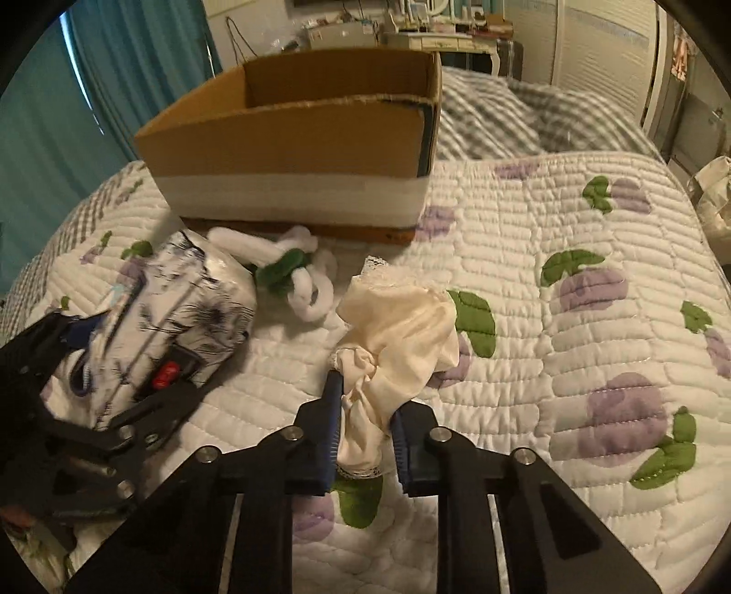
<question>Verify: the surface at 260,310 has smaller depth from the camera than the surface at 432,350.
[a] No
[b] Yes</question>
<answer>a</answer>
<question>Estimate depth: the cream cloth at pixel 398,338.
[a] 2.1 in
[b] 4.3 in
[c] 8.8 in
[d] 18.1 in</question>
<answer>b</answer>
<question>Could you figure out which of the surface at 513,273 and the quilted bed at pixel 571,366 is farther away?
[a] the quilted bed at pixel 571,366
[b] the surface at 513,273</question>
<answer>b</answer>
